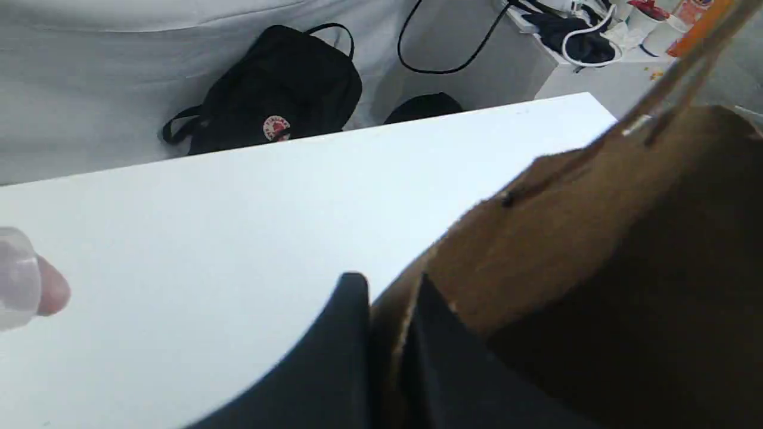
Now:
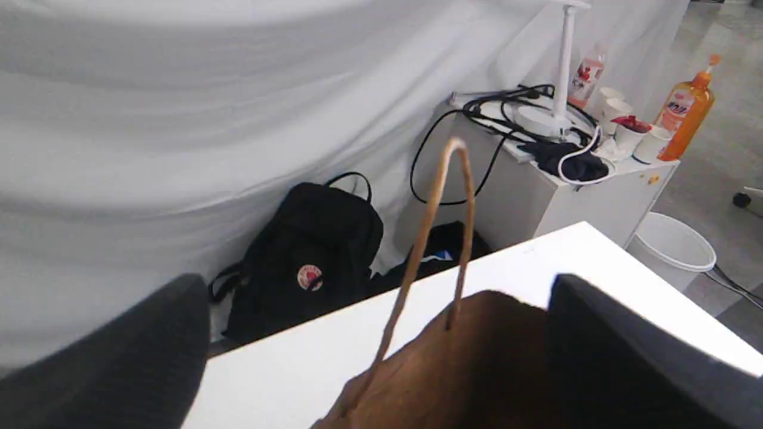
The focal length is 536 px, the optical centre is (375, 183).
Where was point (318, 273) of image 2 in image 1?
[286, 125]
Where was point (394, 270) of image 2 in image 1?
hidden
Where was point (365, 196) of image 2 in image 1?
[346, 52]
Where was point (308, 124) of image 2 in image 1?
out of view
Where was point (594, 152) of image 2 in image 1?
[602, 34]
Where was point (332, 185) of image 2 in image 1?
[313, 34]
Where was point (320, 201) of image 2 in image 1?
[297, 47]
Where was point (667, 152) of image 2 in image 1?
[678, 47]
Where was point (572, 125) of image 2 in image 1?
[584, 2]
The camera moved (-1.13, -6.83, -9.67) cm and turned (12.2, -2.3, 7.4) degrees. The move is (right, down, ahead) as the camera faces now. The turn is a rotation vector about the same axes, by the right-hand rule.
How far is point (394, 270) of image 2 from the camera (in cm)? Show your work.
In image 1: hidden, so can't triangulate
Estimated depth ≈ 163.6 cm
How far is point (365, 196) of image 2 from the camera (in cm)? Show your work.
In image 1: (346, 52)
Lens distortion: small
Without the rotation = (346, 52) rotated by (-12.2, 2.3, -7.4) degrees = (359, 172)
Parallax in y = 172 − 196 = -24 px
Pixels from centre = 172 − 183 = -11 px
Depth = (focal length × move down − pixels from centre × move ahead) / parallax = (536 × (-6.83) − (-11) × (-9.67)) / (-24) = (-3660.88 − 106.37) / (-24) = -3767.25 / (-24) = 157.0 cm
